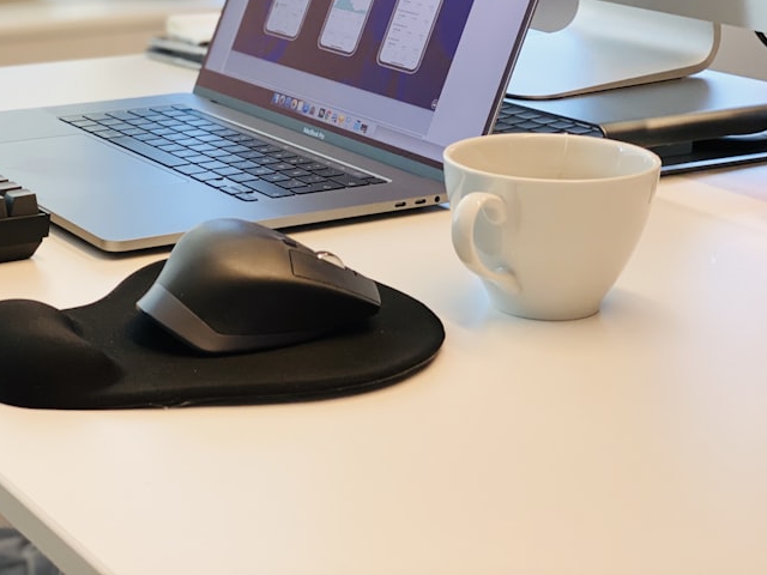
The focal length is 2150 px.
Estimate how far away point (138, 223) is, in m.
1.12
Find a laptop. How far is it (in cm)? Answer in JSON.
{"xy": [322, 40], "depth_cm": 132.9}
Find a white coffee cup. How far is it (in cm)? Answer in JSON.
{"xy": [548, 217], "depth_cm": 100.5}
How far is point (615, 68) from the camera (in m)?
1.43
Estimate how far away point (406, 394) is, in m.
0.96
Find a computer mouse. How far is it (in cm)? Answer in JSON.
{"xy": [254, 290], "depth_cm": 97.5}
